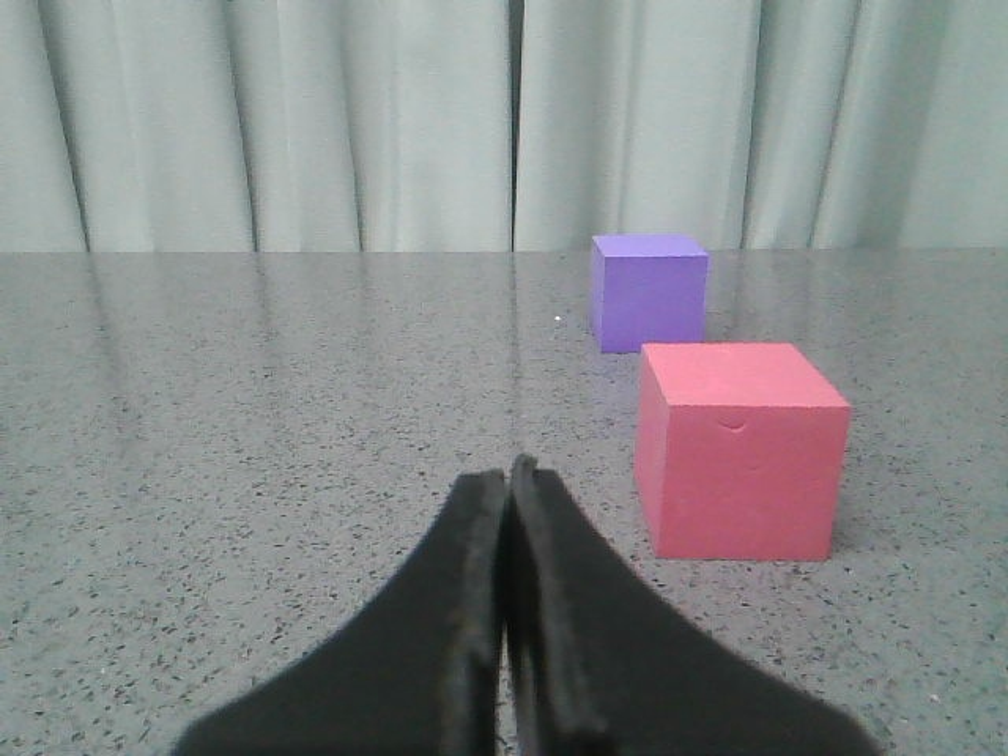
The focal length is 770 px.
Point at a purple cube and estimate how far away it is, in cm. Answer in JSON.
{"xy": [649, 276], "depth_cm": 44.9}
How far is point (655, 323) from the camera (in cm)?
45.9
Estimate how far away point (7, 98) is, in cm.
66.1
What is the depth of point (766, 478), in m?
0.26
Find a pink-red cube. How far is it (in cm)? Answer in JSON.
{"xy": [744, 424], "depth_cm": 25.2}
